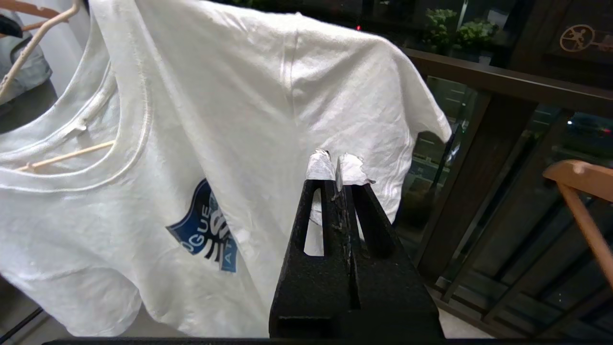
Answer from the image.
Pixel [505, 76] vs pixel [29, 76], which is nearer the lens?
pixel [505, 76]
